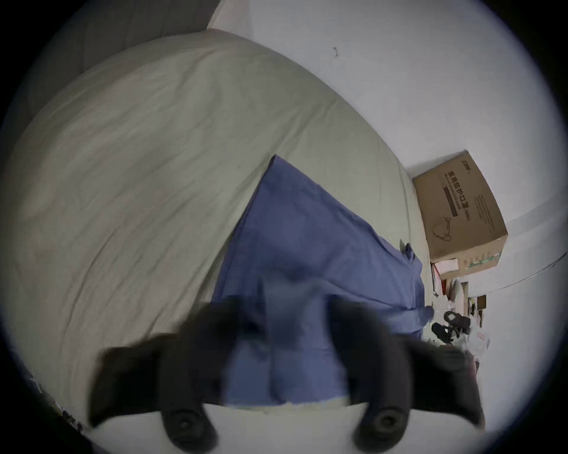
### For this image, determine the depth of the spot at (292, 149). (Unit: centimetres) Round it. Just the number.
27

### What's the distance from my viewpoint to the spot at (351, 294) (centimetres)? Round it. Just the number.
23

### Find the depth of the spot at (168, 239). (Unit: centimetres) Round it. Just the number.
13

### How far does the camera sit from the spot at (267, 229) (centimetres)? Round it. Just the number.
19

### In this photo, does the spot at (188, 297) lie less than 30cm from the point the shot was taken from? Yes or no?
Yes

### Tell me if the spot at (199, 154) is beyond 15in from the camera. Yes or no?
No

